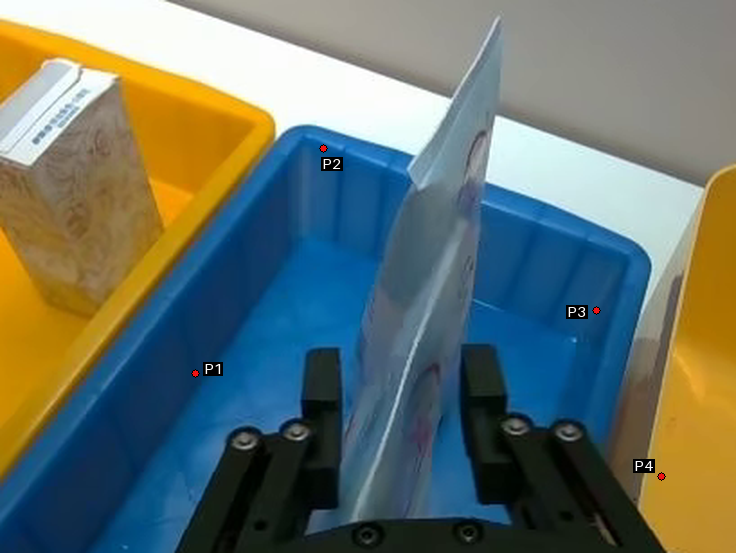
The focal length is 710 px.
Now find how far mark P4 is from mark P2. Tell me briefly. Roughly 21.9 cm in a straight line.
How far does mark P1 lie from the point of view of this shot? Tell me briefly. 31.0 cm or so.
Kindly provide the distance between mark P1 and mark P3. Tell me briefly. Around 18.8 cm, point to point.
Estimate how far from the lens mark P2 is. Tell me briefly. Approximately 34.1 cm.
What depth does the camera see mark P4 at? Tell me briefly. It's roughly 31.7 cm from the lens.
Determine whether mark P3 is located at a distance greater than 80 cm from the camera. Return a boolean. false
